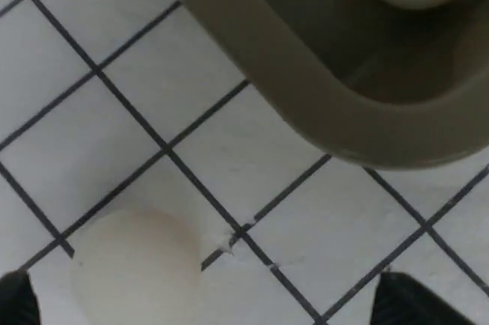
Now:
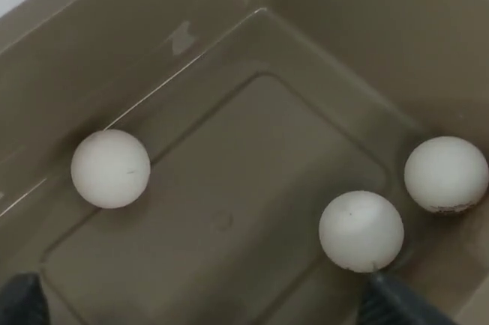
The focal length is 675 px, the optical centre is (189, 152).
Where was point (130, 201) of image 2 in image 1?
out of view
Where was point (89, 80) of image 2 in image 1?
out of view
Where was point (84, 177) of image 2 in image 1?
out of view
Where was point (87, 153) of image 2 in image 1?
out of view
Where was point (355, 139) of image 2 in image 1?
out of view
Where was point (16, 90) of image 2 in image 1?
out of view
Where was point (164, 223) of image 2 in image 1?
out of view
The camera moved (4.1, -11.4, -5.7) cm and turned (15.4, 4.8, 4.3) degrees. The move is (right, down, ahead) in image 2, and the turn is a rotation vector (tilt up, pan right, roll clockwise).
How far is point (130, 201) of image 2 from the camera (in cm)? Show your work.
In image 1: out of view, so can't triangulate
Depth ≈ 34.0 cm
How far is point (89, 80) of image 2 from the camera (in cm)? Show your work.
In image 1: out of view, so can't triangulate
Depth ≈ 33.9 cm
